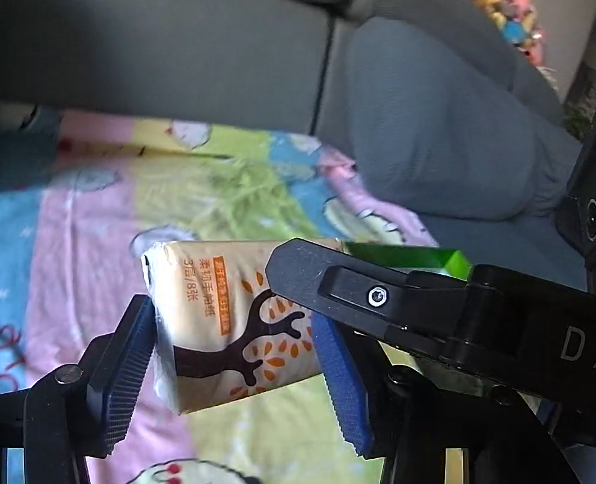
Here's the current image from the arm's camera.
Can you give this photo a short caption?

A black gripper holds a small printed packet above a colourful cartoon cloth on a sofa.

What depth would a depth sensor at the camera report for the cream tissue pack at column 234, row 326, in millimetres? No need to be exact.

~114 mm

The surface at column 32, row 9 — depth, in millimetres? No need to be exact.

~358 mm

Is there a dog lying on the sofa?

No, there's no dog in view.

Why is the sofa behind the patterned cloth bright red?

It isn't red; it's dark grey.

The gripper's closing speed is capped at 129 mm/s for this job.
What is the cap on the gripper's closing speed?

129 mm/s

